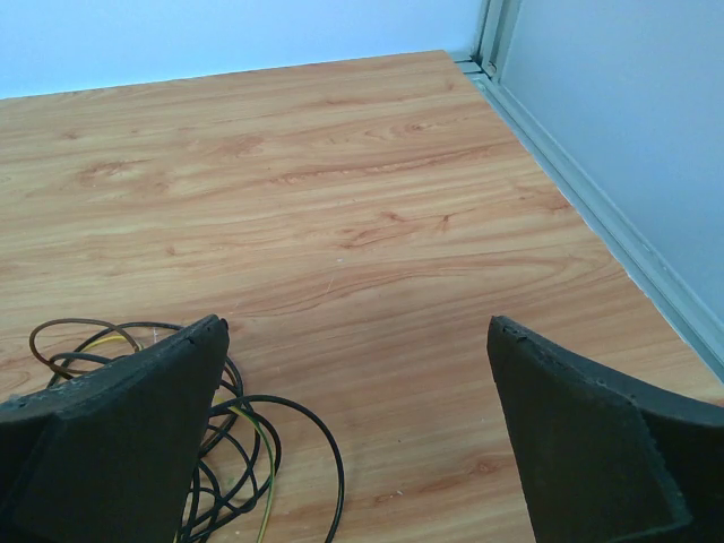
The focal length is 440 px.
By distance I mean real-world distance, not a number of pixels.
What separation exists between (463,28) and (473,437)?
491mm

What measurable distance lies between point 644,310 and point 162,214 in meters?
0.34

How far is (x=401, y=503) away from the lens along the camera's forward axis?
20.4 centimetres

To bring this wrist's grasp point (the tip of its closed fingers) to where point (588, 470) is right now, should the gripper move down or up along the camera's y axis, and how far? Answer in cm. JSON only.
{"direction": "down", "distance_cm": 2.0}

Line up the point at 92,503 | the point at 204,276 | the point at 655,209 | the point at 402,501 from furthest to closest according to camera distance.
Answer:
1. the point at 655,209
2. the point at 204,276
3. the point at 402,501
4. the point at 92,503

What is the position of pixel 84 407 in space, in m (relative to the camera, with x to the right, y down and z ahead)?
(-0.047, 0.024, 0.075)

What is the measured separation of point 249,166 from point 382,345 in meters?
0.20

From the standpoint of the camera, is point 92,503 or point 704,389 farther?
point 704,389

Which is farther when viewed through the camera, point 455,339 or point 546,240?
point 546,240

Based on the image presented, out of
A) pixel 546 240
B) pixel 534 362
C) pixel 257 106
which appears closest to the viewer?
pixel 534 362

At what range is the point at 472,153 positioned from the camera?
0.38 metres

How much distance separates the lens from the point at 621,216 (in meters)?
0.38

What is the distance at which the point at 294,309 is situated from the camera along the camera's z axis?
0.28 m

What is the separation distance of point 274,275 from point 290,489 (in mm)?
134

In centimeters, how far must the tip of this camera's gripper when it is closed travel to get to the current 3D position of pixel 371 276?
14.6

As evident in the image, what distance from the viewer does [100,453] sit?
0.08m

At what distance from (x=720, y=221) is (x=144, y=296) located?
396 millimetres

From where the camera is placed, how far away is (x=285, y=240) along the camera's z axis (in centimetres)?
31.6

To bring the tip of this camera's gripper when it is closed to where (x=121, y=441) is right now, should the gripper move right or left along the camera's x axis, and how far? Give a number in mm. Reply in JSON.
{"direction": "left", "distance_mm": 40}

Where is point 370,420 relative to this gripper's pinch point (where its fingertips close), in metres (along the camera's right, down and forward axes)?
(0.013, 0.060, 0.081)

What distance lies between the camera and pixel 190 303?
0.917 feet

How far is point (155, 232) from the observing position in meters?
0.32

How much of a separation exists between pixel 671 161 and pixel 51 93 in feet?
1.95

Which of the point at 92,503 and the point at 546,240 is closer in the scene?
the point at 92,503

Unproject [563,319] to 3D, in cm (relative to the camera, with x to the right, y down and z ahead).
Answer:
(12.7, 3.2, 27.2)

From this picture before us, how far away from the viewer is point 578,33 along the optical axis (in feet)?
1.33

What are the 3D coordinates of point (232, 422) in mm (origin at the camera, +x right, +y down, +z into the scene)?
(-66, 80, 228)
